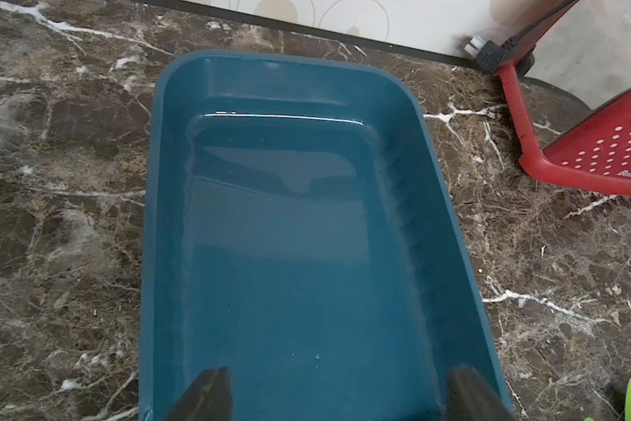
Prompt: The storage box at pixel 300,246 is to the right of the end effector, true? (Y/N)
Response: N

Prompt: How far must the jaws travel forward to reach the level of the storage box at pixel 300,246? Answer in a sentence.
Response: The along-axis distance from the fingertips to the storage box at pixel 300,246 works out to 217 mm.

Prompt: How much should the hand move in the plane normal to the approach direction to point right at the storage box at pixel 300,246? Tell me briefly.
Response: Go 34 mm to the left and 123 mm down.

